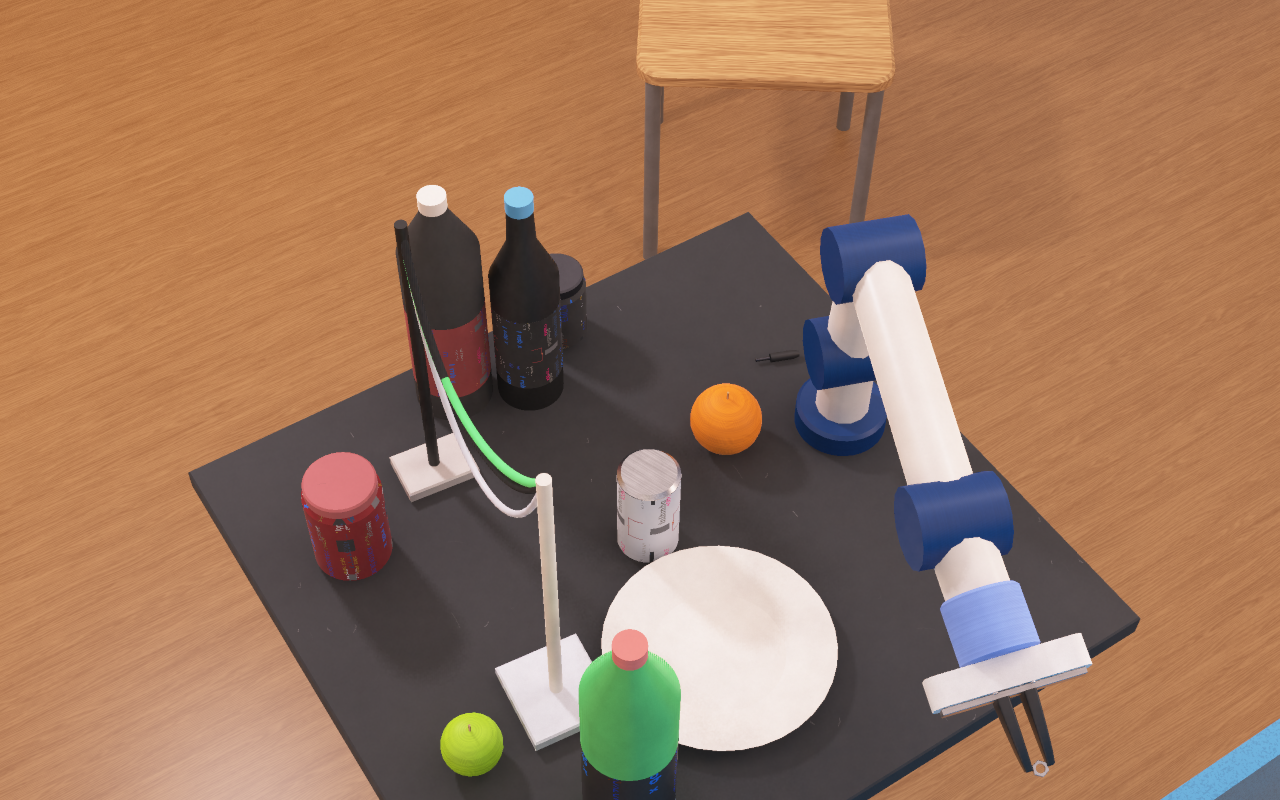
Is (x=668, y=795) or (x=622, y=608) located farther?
(x=622, y=608)

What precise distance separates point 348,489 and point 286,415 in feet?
4.35

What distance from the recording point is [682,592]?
5.900 feet

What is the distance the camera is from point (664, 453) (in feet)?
5.80

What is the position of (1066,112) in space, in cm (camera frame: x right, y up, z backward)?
(87.6, 59.0, -352.9)

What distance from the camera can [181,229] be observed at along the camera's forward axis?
10.819 ft

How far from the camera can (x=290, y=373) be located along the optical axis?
3.07 metres

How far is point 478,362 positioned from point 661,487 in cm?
28.4

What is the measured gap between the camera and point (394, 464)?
6.206 ft

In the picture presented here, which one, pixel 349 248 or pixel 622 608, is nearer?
pixel 622 608

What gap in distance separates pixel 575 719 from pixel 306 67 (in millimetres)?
2246

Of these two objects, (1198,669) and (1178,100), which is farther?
(1178,100)

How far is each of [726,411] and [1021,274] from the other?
5.014 ft

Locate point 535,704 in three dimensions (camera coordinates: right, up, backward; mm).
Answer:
(-104, -302, -1705)

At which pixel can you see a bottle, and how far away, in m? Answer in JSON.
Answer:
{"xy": [526, 311], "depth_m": 1.827}

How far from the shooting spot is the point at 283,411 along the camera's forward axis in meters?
3.02

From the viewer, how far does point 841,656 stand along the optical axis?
176.0cm

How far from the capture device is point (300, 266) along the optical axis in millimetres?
3239
